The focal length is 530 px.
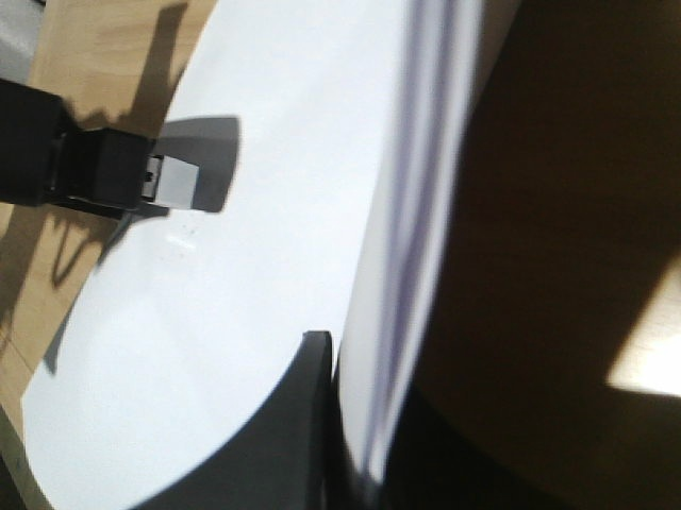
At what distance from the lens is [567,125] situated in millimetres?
127

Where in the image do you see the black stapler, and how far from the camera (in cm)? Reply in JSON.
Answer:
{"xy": [160, 179], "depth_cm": 18.8}

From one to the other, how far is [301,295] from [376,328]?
4.6cm

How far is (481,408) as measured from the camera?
129 millimetres

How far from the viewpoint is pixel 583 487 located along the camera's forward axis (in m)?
0.111

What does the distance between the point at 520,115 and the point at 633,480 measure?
87 millimetres

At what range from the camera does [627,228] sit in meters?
0.115

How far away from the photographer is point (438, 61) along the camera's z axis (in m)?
0.168

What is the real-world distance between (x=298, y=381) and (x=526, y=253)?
0.224 ft

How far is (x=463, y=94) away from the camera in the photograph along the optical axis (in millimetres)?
162

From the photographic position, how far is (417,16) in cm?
18.6

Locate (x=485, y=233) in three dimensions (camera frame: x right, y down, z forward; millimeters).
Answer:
(38, -1, 139)

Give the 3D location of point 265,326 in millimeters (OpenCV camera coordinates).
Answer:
(-27, 33, 188)

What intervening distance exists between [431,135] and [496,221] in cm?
3.9

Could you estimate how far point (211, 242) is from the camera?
0.214 meters

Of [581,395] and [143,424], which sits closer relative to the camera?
[581,395]

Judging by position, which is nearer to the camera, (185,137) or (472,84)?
(472,84)

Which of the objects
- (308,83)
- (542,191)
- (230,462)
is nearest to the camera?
(230,462)
